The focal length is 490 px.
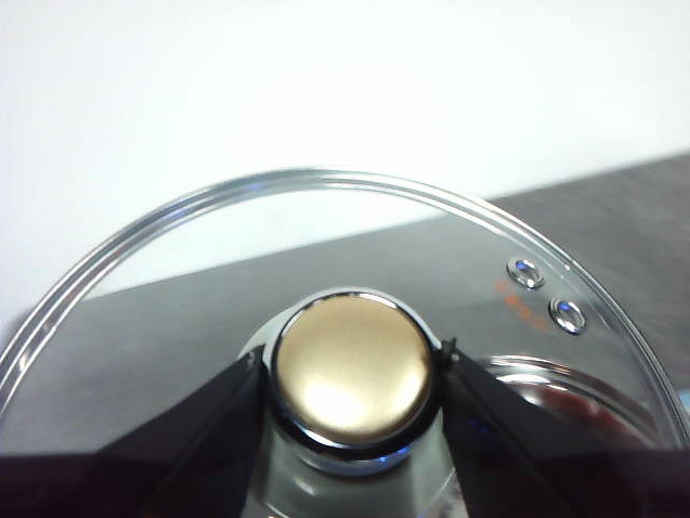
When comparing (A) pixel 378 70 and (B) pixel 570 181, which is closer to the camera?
(A) pixel 378 70

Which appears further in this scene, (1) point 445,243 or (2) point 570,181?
(2) point 570,181

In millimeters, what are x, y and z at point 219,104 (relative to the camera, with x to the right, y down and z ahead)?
(-167, -205, 658)

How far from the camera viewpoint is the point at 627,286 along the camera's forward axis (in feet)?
2.249

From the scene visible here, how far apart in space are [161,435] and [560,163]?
3.028 ft

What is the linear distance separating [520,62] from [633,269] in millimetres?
352

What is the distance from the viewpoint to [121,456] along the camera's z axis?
0.234 ft

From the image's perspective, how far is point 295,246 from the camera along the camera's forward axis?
2.769 ft

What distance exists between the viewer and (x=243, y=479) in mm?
105

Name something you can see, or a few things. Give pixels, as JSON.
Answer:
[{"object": "glass lid", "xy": [216, 271]}]

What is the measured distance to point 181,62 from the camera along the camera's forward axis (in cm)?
61.5

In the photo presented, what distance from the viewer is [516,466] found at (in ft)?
0.263

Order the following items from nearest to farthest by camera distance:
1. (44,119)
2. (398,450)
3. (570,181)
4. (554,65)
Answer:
(398,450)
(44,119)
(554,65)
(570,181)

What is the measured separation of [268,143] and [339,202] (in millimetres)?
165

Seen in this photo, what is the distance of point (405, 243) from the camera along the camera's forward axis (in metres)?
0.842

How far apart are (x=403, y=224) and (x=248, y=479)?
2.610ft

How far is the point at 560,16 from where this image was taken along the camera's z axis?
725mm

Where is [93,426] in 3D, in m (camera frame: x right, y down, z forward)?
(-0.293, 0.195, 0.581)
